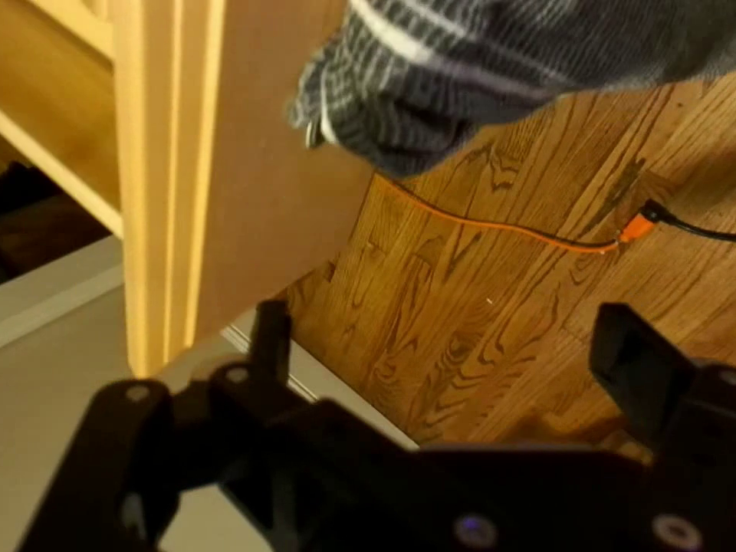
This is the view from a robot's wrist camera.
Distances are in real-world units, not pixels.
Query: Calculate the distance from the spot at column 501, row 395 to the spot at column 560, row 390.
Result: Around 0.15 m
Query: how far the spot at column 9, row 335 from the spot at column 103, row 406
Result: Around 1.63 m
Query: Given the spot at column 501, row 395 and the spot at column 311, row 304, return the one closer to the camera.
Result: The spot at column 501, row 395
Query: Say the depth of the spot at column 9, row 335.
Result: Around 1.45 m
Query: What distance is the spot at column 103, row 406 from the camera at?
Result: Around 0.10 m
